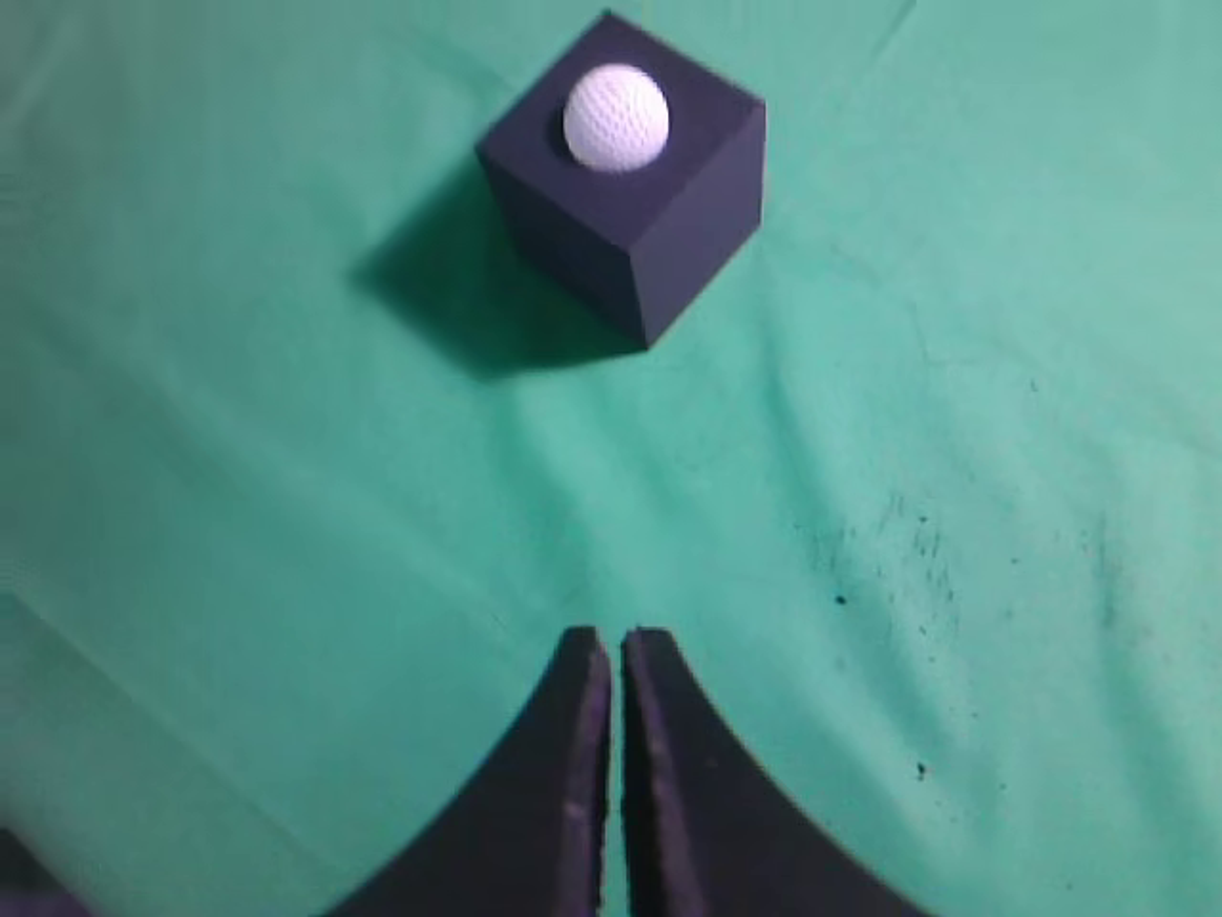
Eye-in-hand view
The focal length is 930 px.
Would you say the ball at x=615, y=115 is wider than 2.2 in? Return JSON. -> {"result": false}
